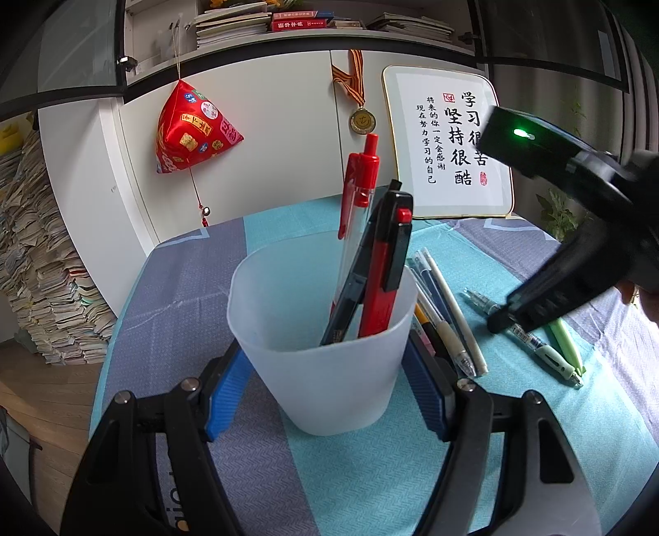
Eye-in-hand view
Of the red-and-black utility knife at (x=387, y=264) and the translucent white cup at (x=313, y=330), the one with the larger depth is the translucent white cup.
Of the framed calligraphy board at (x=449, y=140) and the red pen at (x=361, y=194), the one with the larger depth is the framed calligraphy board.
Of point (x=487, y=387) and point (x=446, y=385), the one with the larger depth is point (x=487, y=387).
